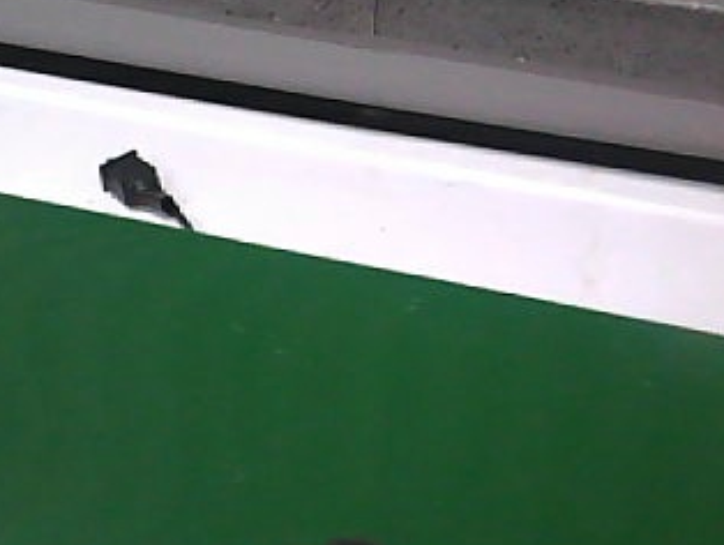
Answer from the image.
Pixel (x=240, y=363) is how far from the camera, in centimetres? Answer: Pixel (x=240, y=363) sits about 35.9 centimetres away.
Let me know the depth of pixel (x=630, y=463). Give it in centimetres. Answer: It's roughly 33.8 centimetres from the lens.
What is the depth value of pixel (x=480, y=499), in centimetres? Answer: 32.6 centimetres, roughly.
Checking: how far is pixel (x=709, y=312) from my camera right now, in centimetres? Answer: About 48.5 centimetres from the camera.
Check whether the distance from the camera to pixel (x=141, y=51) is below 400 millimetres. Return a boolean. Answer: False
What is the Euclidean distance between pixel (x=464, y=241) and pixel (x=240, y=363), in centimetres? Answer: It comes to 18.0 centimetres.
